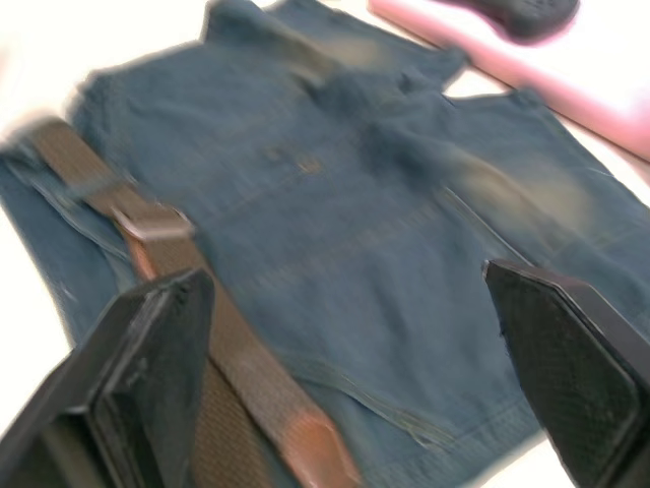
**how far apart pixel 443,217 and the belt at 152,244
Reply in plain English.**
Roughly 18.2cm.

**Is distance camera to the belt at 152,244 smaller than 50cm? Return a boolean.**
True

**Is the gap between the camera and pixel 592,252 smaller than 20cm? Return a boolean.**
False

**What's the range from the camera to pixel 558,249? Reply in plain English.**
Roughly 24.9cm from the viewpoint.

